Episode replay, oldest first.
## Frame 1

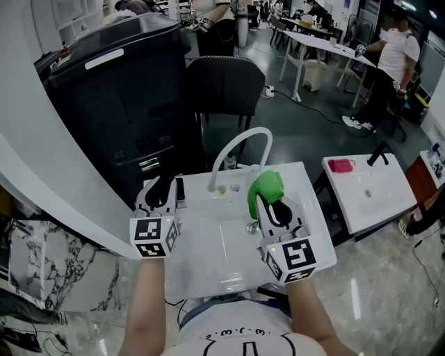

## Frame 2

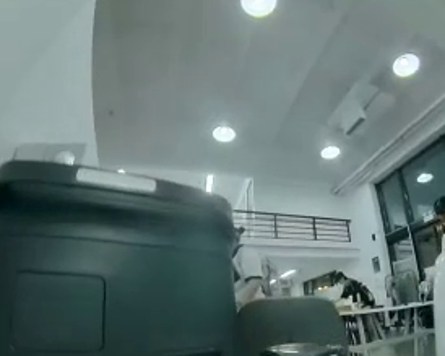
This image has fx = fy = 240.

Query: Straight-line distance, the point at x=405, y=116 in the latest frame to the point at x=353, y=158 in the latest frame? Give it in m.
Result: The Euclidean distance from the point at x=405, y=116 in the latest frame to the point at x=353, y=158 in the latest frame measures 1.76 m.
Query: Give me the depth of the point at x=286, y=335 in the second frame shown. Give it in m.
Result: The point at x=286, y=335 in the second frame shown lies at roughly 0.56 m from the camera.
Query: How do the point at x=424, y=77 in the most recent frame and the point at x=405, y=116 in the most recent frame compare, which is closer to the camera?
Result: Between the point at x=424, y=77 in the most recent frame and the point at x=405, y=116 in the most recent frame, the lens is nearest to the point at x=424, y=77 in the most recent frame.
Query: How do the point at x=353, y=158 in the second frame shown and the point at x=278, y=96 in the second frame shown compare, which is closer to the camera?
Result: Of the point at x=353, y=158 in the second frame shown and the point at x=278, y=96 in the second frame shown, the shallower in depth is the point at x=278, y=96 in the second frame shown.
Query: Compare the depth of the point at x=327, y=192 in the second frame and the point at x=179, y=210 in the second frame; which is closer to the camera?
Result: Of the point at x=327, y=192 in the second frame and the point at x=179, y=210 in the second frame, the one in front from the camera's view is the point at x=179, y=210 in the second frame.
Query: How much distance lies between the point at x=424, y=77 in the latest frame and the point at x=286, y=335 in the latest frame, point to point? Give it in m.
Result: The Euclidean distance from the point at x=424, y=77 in the latest frame to the point at x=286, y=335 in the latest frame measures 5.42 m.
